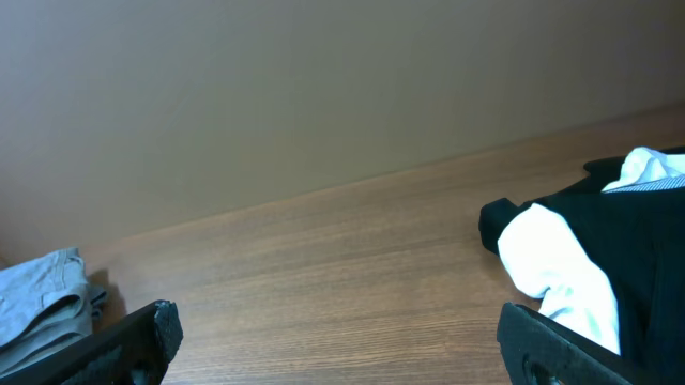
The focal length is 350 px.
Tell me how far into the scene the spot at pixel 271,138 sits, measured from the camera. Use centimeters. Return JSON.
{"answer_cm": 61.7}

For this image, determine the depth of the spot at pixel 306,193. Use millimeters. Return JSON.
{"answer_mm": 662}

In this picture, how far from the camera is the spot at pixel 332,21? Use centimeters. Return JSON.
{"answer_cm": 51.0}

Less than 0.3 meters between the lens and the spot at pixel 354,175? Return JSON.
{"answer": false}

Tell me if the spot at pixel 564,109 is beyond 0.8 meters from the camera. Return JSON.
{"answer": false}

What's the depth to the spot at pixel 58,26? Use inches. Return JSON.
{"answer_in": 21.8}

